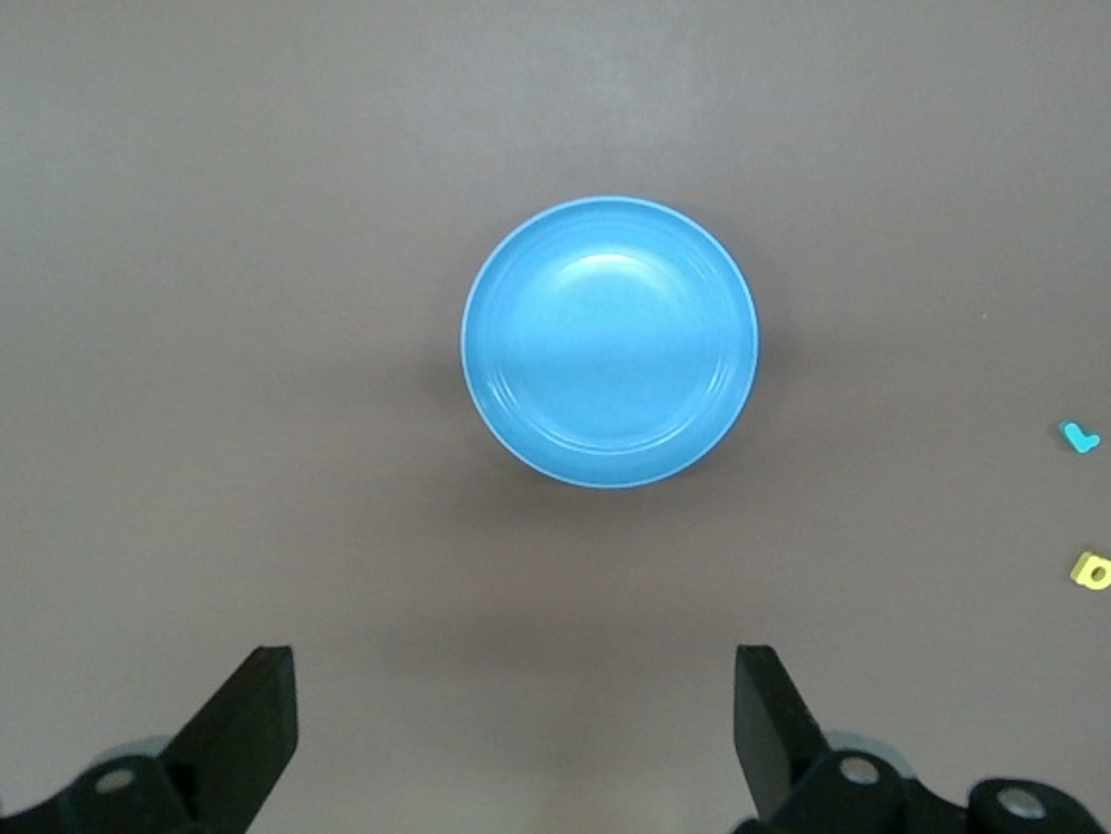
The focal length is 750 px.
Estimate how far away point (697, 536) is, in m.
0.55
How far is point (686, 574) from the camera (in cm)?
55.7
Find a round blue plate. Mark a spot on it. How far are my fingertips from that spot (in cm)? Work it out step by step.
Where the fingertips would meet: pixel (517, 662), depth ~ 16.4 cm
Round blue plate: pixel (611, 334), depth ~ 51.3 cm
Ahead = object depth - fingertip depth = 51.3 - 16.4 = 34.9 cm
Right of the fingertips ~ 4.2 cm
Down from the fingertips ~ -9.4 cm
Total distance = sqrt(ahead**2 + right**2 + down**2) = sqrt(34.9**2 + 4.2**2 + (-9.4)**2) = 36.4 cm
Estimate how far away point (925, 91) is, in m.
0.47
